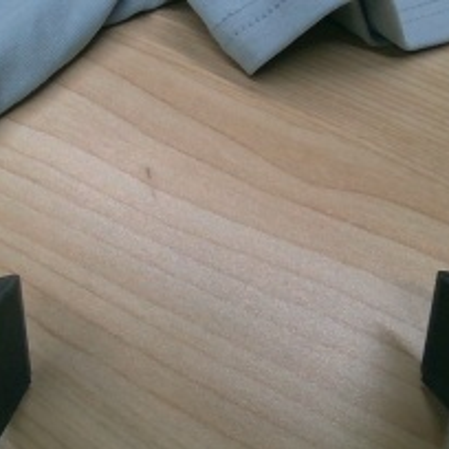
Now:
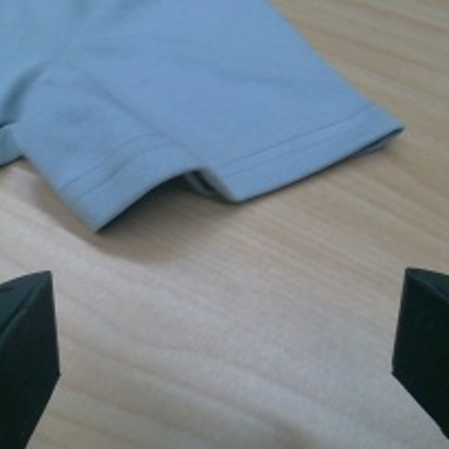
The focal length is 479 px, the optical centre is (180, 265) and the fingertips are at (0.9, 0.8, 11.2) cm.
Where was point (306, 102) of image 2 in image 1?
out of view
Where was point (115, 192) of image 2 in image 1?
[280, 24]
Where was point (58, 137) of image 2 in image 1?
out of view
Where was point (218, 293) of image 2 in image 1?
[387, 141]
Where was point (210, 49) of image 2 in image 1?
out of view
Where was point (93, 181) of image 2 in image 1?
[255, 13]
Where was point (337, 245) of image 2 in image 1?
out of view
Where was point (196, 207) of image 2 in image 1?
[358, 59]
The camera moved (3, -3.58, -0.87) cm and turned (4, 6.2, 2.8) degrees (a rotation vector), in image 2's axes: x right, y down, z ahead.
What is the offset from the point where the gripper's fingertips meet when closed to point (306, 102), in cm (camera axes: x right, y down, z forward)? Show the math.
Match in image 1: out of view, so can't triangulate
Depth by eye ≈ 19.7 cm
Right of the camera = (x - centre x) * depth / focal length = (306 - 180) * 19.7 / 479 = 5.2 cm
Down from the camera = (y - centre y) * depth / focal length = (102 - 265) * 19.7 / 479 = -6.7 cm
From the fingertips = (right, down, depth) - fingertips = (5.2, -6.7, 19.7) - (0.9, 0.8, 11.2) = (4.3, -7.5, 8.5) cm
Between the fingers? no
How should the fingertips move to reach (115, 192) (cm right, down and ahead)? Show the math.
Match in image 1: (280, 24)
Lens distortion: small
Corrected for the turn = (280, 24) rotated by (-4, -6.2, -2.8) degrees = (214, 65)
Parallax in y = 65 - 192 = -127 px
Pixels from centre = 65 - 265 = -200 px
Depth = (focal length * move down - pixels from centre * move ahead) / parallax = (479 * (-3.58) - (-200) * (-0.87)) / (-127) = (-1714.82 - 174) / (-127) = -1888.82 / (-127) = 14.9 cm
Right of the camera = (x - centre x) * depth / focal length = (115 - 180) * 14.9 / 479 = -2.0 cm
Down from the camera = (y - centre y) * depth / focal length = (192 - 265) * 14.9 / 479 = -2.3 cm
From the fingertips = (right, down, depth) - fingertips = (-2.0, -2.3, 14.9) - (0.9, 0.8, 11.2) = (-2.9, -3.1, 3.7) cm
Between the fingers? no
